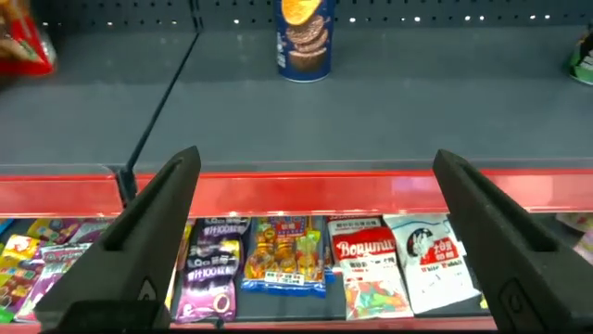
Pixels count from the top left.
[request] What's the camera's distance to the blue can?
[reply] 31.6 centimetres.
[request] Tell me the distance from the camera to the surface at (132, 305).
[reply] 6.2 centimetres.
